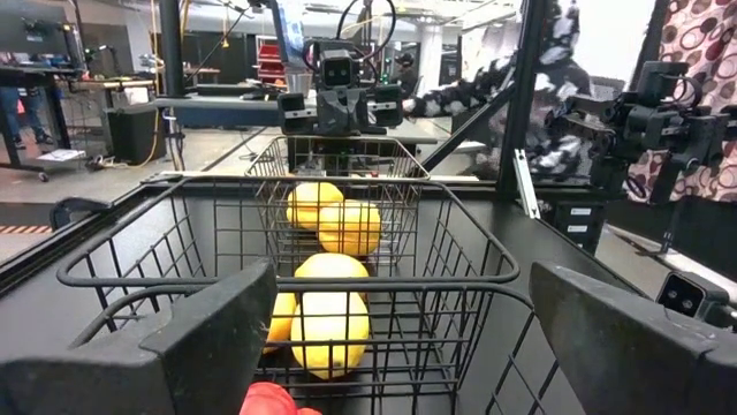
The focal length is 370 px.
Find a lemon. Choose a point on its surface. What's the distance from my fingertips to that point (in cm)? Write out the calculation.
Where the fingertips would meet: pixel (406, 276), depth ~ 11.0 cm
Lemon: pixel (324, 306), depth ~ 30.8 cm
Forward = object depth - fingertip depth = 30.8 - 11.0 = 19.8 cm
Right of the fingertips ~ -4.9 cm
Down from the fingertips ~ 6.0 cm
Distance = sqrt(forward**2 + right**2 + down**2) = sqrt(19.8**2 + (-4.9)**2 + 6.0**2) = 21.3 cm
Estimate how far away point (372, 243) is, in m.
0.50
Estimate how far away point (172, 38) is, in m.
1.02
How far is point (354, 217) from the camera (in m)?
0.49
